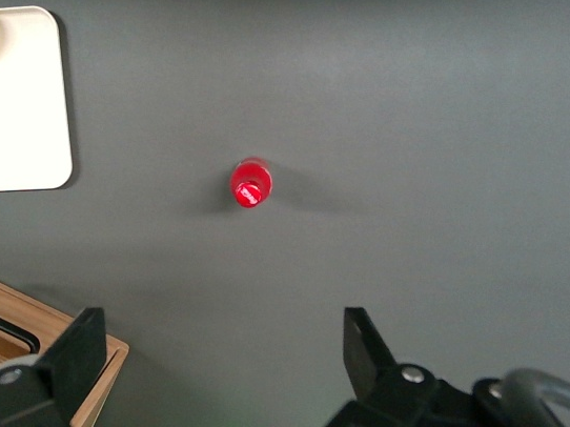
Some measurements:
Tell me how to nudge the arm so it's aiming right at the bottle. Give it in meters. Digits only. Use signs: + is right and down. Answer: +0.016, -0.007
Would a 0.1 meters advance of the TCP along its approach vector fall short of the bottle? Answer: Yes.
